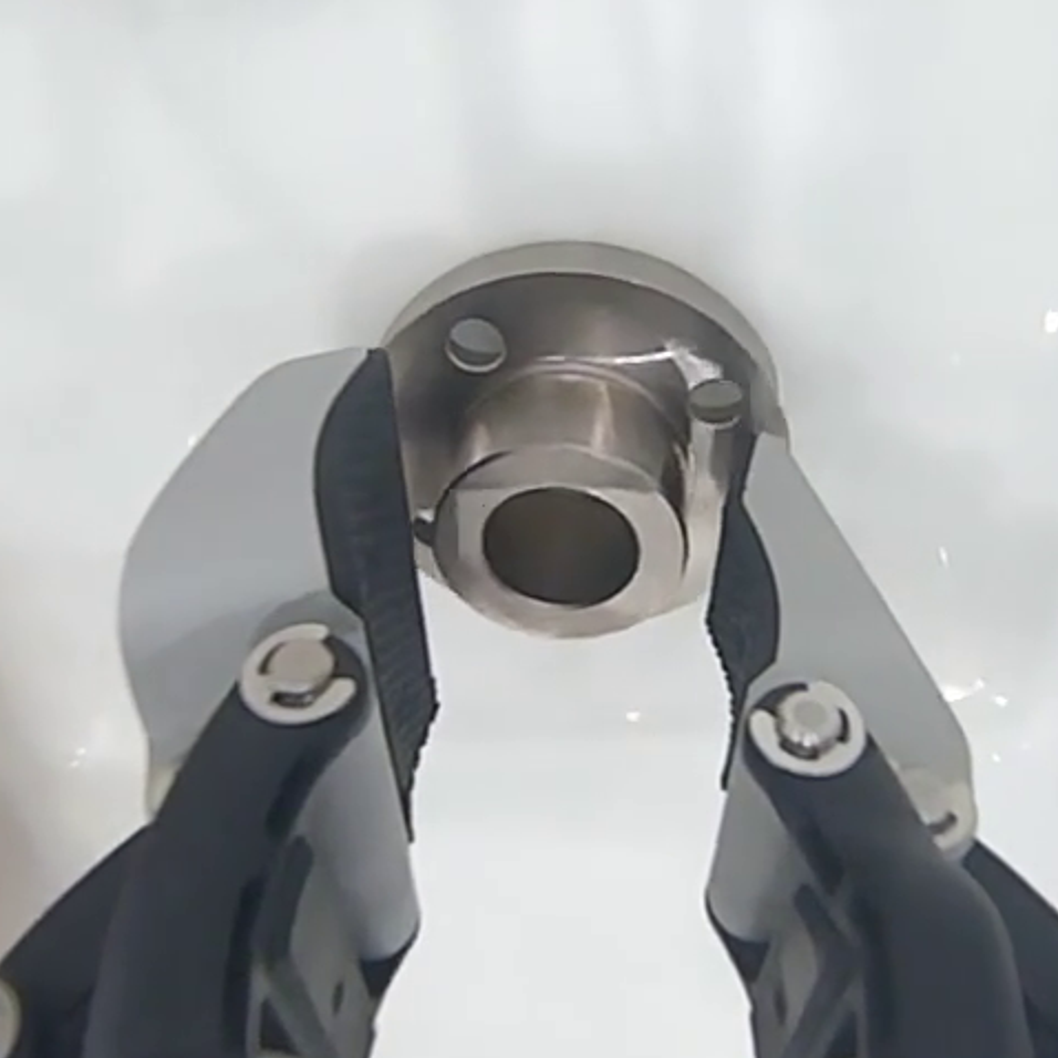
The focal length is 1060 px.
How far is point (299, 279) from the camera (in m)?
0.14
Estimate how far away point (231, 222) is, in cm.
14.1
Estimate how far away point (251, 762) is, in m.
0.08
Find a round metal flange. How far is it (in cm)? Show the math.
Position in the image: (585, 401)
Opposite edges: (559, 243), (622, 628)
Apparent size = √((622 - 559)² + (628 - 243)²) = 390 px
Real size ≈ 5.0 cm
Distance = focal length · real size / apparent size = 1060 · 5.0 / 390 = 13.6 cm
